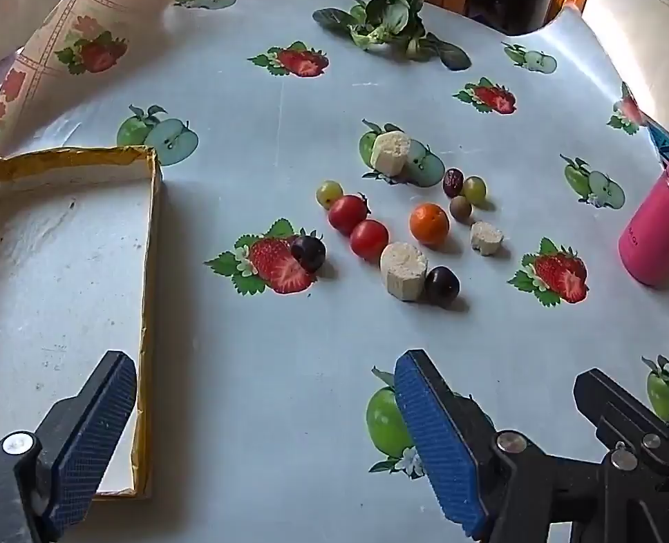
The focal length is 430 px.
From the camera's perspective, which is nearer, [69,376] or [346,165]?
[69,376]

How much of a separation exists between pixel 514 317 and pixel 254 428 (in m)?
0.22

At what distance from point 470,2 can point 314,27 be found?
2385 millimetres

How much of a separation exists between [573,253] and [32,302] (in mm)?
490

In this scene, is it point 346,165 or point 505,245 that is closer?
point 505,245

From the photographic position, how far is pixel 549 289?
34.7cm

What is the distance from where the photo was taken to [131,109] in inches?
15.75

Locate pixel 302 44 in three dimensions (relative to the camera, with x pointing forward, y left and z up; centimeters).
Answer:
(47.5, 3.2, 28.1)

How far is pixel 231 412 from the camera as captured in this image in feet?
0.86

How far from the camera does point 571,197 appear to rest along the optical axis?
0.42 m

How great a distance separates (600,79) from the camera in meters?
0.51

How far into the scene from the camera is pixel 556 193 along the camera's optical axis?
42.5cm

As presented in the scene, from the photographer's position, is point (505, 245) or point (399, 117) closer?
point (505, 245)

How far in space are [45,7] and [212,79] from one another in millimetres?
1259

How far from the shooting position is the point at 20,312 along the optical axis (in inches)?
10.67

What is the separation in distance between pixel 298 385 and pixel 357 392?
40 millimetres

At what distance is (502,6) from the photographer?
250.1cm

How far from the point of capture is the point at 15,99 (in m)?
0.36

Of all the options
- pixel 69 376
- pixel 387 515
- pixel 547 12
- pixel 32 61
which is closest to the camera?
pixel 387 515

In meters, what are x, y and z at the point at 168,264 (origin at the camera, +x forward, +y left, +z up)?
(0.323, 0.133, 0.005)

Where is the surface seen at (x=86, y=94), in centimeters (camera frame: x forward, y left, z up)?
(40.3, 28.3, 20.7)

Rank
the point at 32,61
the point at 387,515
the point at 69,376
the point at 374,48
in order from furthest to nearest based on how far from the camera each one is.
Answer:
the point at 374,48, the point at 32,61, the point at 69,376, the point at 387,515

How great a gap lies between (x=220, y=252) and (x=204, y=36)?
12.06 inches
